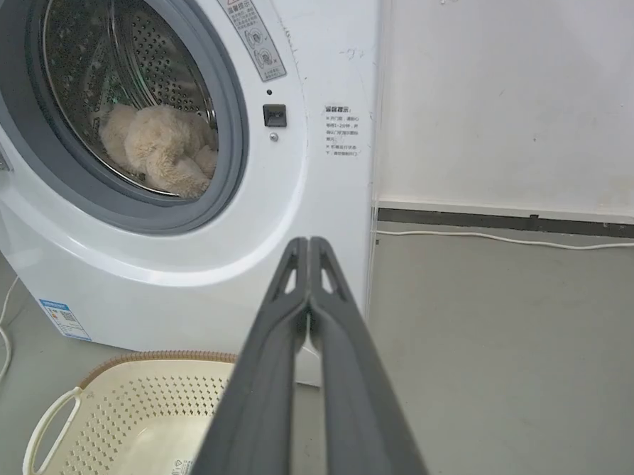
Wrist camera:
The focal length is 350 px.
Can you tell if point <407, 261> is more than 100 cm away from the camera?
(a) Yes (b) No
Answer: b
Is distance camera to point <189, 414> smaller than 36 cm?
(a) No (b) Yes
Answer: a
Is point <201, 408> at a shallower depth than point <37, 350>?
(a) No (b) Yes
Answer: b
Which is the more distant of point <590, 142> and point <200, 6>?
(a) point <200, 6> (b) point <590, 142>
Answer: b
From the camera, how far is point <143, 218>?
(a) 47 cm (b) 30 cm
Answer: a
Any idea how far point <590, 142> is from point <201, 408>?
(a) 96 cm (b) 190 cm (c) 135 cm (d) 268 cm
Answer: a
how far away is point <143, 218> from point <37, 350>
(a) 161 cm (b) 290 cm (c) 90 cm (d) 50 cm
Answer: d
